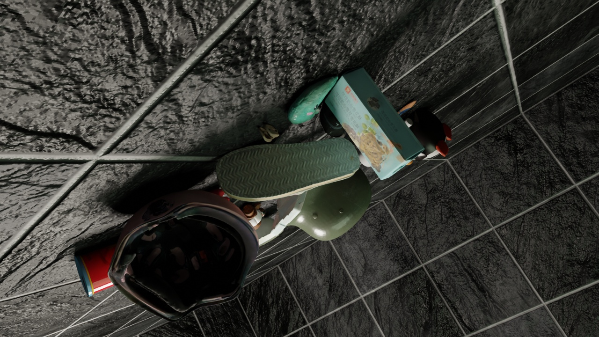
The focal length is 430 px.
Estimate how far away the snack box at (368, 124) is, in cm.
69.9
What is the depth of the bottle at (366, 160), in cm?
117.9
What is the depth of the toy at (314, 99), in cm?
69.1
